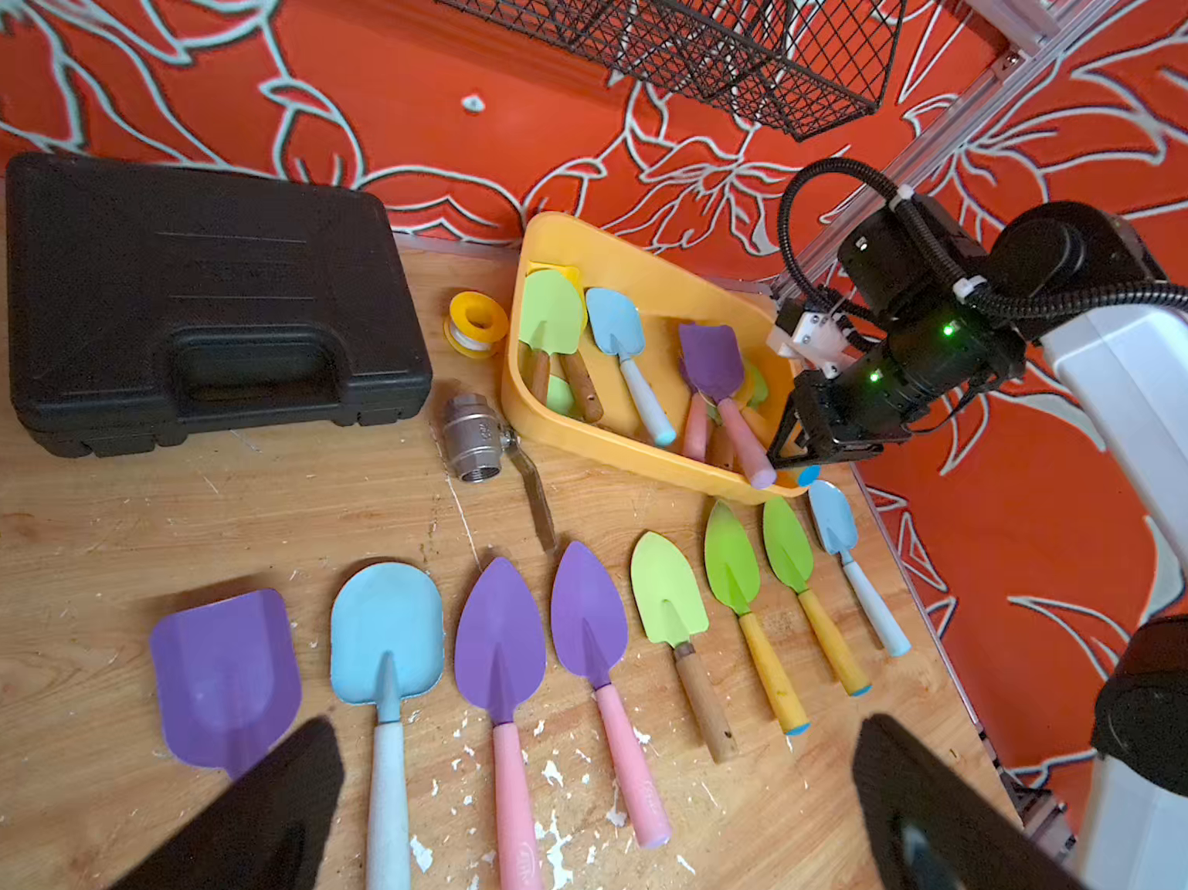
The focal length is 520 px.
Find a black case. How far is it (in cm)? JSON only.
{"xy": [210, 303], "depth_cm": 34.7}
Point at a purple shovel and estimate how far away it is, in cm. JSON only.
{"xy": [499, 638], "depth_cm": 40.2}
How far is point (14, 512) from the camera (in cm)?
30.7
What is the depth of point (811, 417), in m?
0.441
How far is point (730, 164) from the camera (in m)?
0.627
